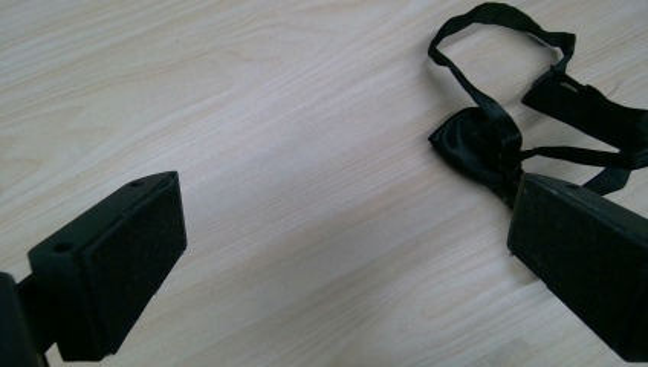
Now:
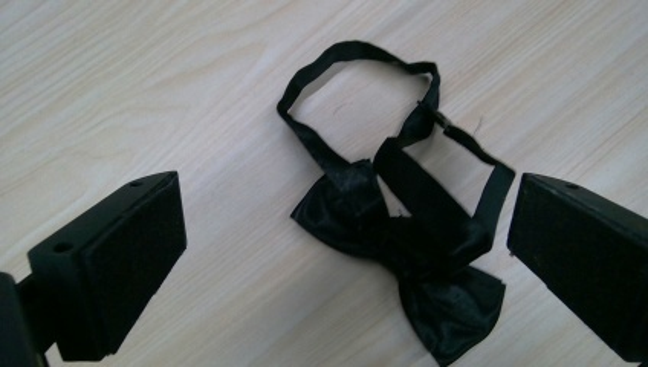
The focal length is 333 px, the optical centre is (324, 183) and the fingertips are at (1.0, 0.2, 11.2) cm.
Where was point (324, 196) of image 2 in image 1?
[461, 127]
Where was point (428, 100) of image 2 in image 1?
[562, 65]
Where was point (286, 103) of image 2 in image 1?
[436, 41]
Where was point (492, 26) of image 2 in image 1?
[619, 19]
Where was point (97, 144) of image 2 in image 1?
[248, 48]
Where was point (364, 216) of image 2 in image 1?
[508, 144]
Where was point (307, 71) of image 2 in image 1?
[459, 20]
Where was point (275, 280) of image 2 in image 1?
[401, 194]
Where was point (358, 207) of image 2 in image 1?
[504, 135]
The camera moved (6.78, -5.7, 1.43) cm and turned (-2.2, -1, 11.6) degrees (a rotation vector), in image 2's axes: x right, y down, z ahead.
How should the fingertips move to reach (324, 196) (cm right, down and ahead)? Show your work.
In image 1: (461, 127)
Lens distortion: small
Corrected for the turn = (461, 127) rotated by (2.2, 1, -11.6) degrees = (453, 86)
Parallax in x = 453 - 324 = 129 px
Pixels from centre = 453 - 324 = 129 px
Depth = (focal length × move right - pixels from centre × move ahead) / parallax = (333 × 6.78 - 129 × 1.43) / 129 = (2257.74 - 184.47) / 129 = 2073.27 / 129 = 16.1 cm
Right of the camera = (x - centre x) × depth / focal length = (324 - 324) × 16.1 / 333 = 0.0 cm
Down from the camera = (y - centre y) × depth / focal length = (196 - 183) × 16.1 / 333 = 0.6 cm
From the fingertips = (right, down, depth) - fingertips = (0.0, 0.6, 16.1) - (1.0, 0.2, 11.2) = (-1.0, 0.4, 4.9) cm
Between the fingers? no
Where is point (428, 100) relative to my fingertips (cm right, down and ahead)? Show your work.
In image 1: (562, 65)
Lens distortion: small
Corrected for the turn = (562, 65) rotated by (2.2, 1, -11.6) degrees = (544, 1)
Parallax in x = 544 - 428 = 116 px
Pixels from centre = 544 - 324 = 220 px
Depth = (focal length × move right - pixels from centre × move ahead) / parallax = (333 × 6.78 - 220 × 1.43) / 116 = (2257.74 - 314.6) / 116 = 1943.14 / 116 = 16.8 cm
Right of the camera = (x - centre x) × depth / focal length = (428 - 324) × 16.8 / 333 = 5.2 cm
Down from the camera = (y - centre y) × depth / focal length = (100 - 183) × 16.8 / 333 = -4.2 cm
From the fingertips = (right, down, depth) - fingertips = (5.2, -4.2, 16.8) - (1.0, 0.2, 11.2) = (4.2, -4.4, 5.6) cm
Between the fingers? no
